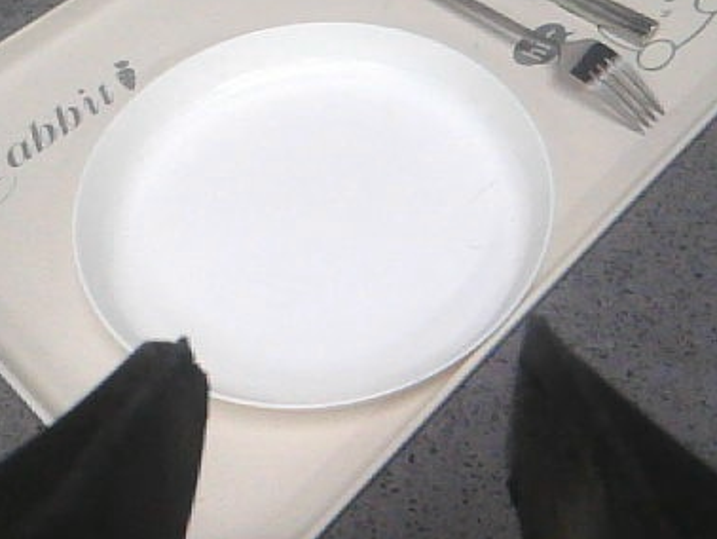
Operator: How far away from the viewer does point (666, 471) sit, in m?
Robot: around 0.09 meters
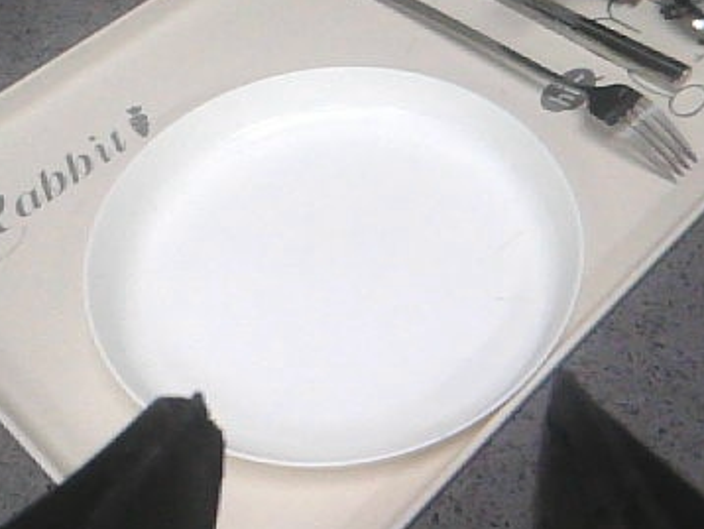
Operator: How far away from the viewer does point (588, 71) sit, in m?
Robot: around 0.43 meters
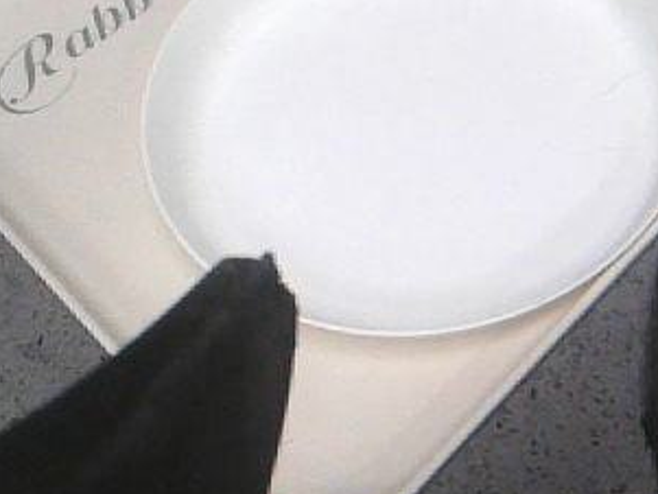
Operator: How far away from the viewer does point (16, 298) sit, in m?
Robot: around 0.36 meters
